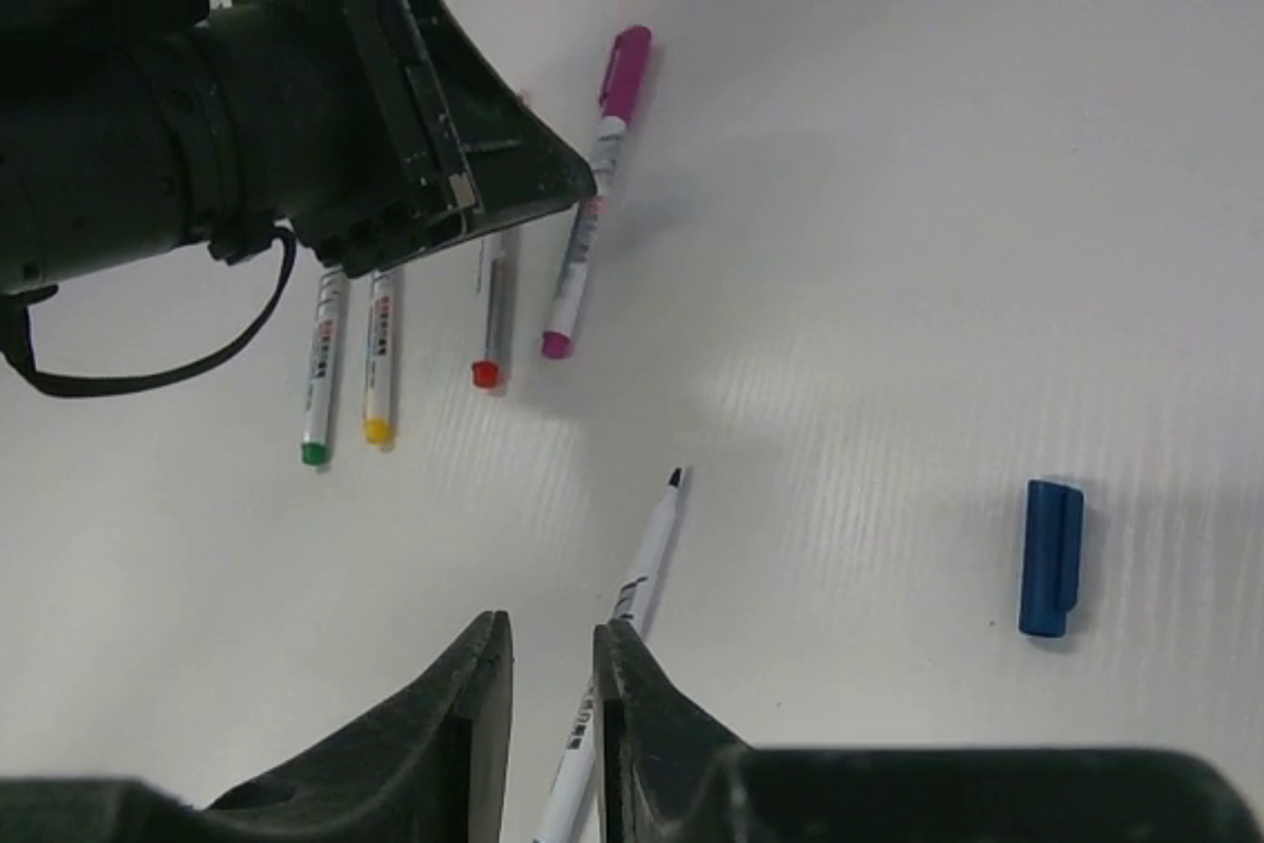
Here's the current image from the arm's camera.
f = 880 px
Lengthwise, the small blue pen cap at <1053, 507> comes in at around 0.039 m.
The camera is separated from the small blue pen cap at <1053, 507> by 0.226 m.
